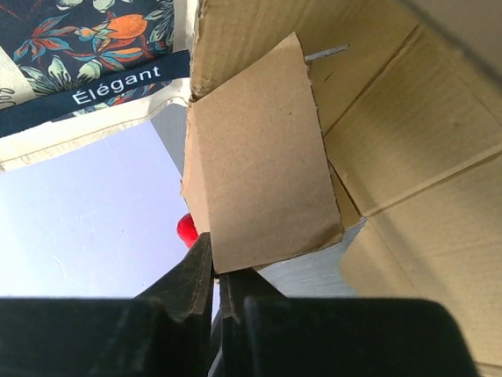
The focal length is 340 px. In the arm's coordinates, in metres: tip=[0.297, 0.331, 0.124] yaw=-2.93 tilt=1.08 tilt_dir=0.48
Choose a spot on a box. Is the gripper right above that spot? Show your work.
Box: pixel (411, 109)
Going straight down, the gripper lands at: (401, 148)
Gap right in the image ≈ -0.008 m, ignoring height (the point only appears right of the landing spot because of the viewpoint)
Gap up in the image ≈ 0.020 m
Image right, in the arm's axes = (cos(yaw), sin(yaw)) = (cos(-2.93), sin(-2.93)) = (-0.978, -0.210)
Image up, in the arm's axes = (-sin(yaw), cos(yaw)) = (0.210, -0.978)
Move = gap right × image right + gap up × image up = -0.008 × (-0.978, -0.210) + 0.020 × (0.210, -0.978) = (0.012, -0.018) m
Target = tip + move = (0.297, 0.331) + (0.012, -0.018) = (0.309, 0.313) m
Distance to move = √(0.012² + (-0.018)²) = 0.022 m
Lined up (within 0.02 m)? 0.022 ≥ 0.02, so no
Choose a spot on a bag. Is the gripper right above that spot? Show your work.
Bag: pixel (52, 72)
Going straight down, the gripper lands at: (401, 148)
Gap right in the image ≈ -0.228 m
Gap up in the image ≈ -0.072 m, ignoring height (the point only appears above the landing spot because of the viewpoint)
Image right, in the arm's axes = (cos(yaw), sin(yaw)) = (cos(-2.93), sin(-2.93)) = (-0.978, -0.210)
Image up, in the arm's axes = (-sin(yaw), cos(yaw)) = (0.210, -0.978)
Move = gap right × image right + gap up × image up = -0.228 × (-0.978, -0.210) + (-0.072) × (0.210, -0.978) = (0.208, 0.118) m
Target = tip + move = (0.297, 0.331) + (0.208, 0.118) = (0.505, 0.449) m
Distance to move = √(0.208² + 0.118²) = 0.239 m
Lined up (within 0.02 m)? 0.239 ≥ 0.02, so no
